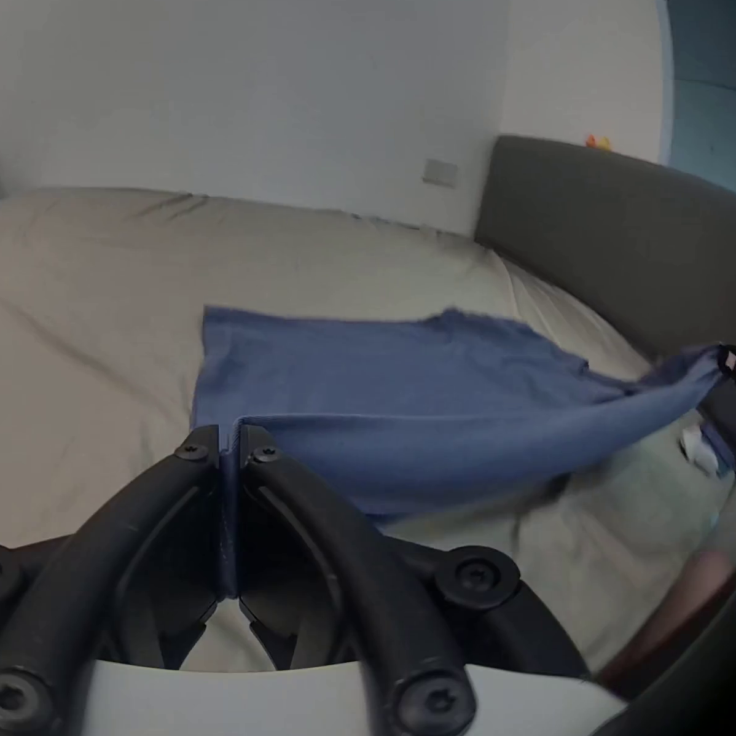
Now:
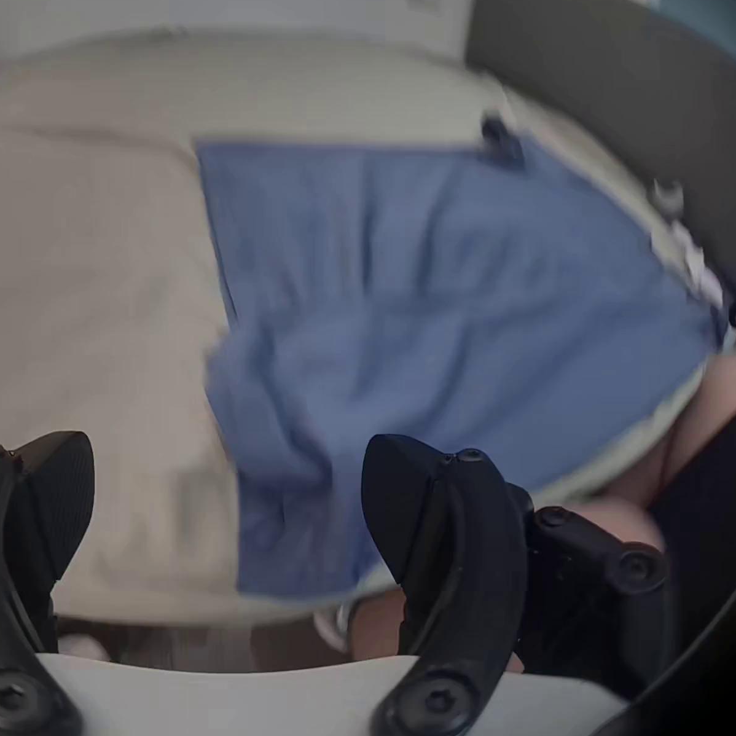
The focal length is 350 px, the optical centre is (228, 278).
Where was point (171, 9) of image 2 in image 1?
[195, 171]
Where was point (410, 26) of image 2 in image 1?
[423, 203]
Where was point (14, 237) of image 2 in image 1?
out of view
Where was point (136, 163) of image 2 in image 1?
[120, 416]
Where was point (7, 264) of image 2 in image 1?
out of view
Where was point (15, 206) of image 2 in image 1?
out of view
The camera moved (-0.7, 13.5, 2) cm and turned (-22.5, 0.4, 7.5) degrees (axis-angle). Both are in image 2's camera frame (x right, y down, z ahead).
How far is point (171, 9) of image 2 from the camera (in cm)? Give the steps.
Same point in image 1: (195, 171)
Lens distortion: too large to triangulate
Depth by eye ≈ 104.9 cm
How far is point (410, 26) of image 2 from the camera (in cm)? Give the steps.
Same point in image 1: (423, 203)
Lens distortion: too large to triangulate
Depth by eye ≈ 108.4 cm
